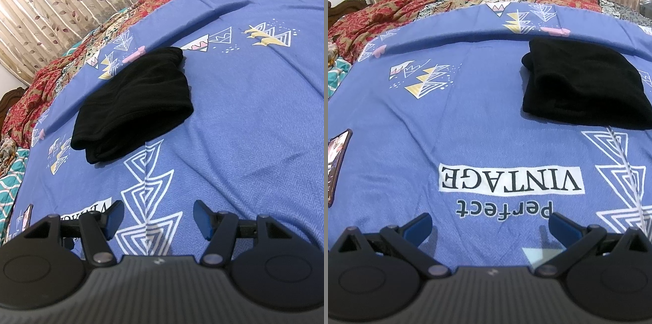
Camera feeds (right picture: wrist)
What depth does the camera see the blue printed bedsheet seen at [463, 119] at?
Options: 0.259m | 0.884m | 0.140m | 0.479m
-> 0.259m
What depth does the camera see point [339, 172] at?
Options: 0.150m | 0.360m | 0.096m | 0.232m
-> 0.232m
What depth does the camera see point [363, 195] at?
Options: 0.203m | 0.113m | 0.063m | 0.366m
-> 0.203m
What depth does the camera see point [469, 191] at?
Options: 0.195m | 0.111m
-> 0.195m
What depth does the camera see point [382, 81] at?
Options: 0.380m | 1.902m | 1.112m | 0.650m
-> 0.380m
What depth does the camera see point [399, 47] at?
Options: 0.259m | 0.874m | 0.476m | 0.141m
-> 0.476m
